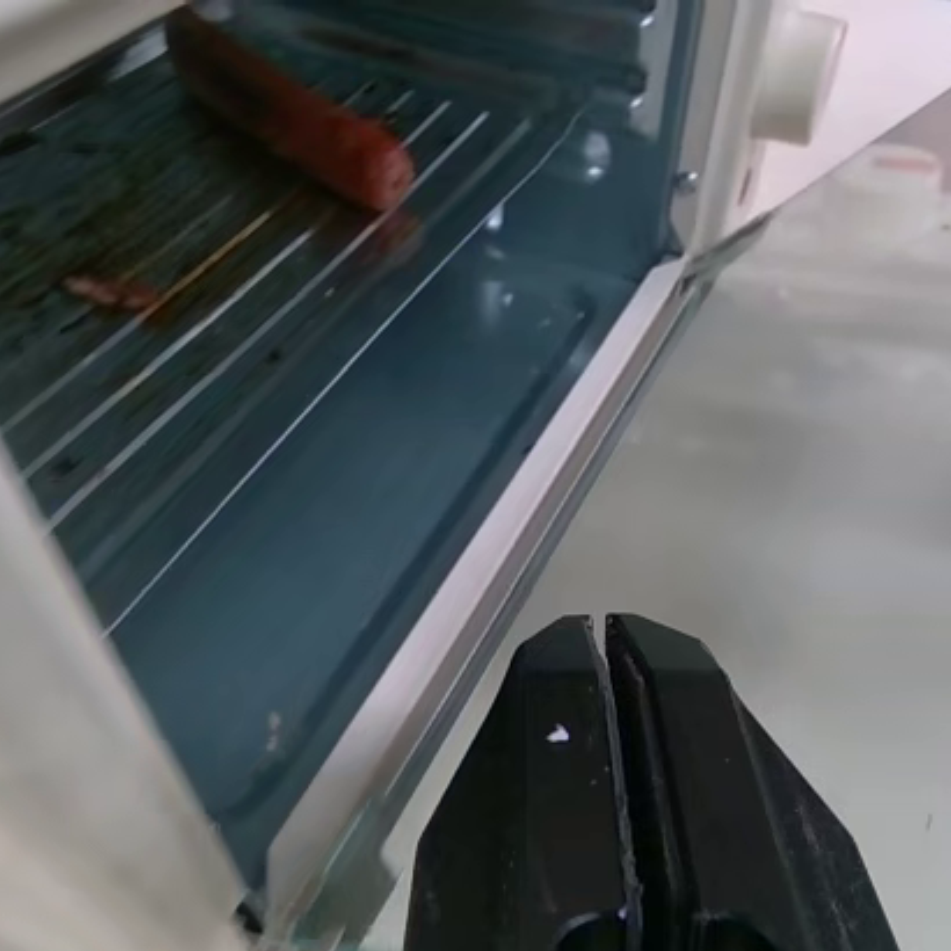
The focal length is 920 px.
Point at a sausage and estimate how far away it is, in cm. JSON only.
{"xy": [337, 147], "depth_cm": 23.5}
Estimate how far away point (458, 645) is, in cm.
19.0
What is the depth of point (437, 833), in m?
0.066
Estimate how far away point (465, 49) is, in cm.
27.5
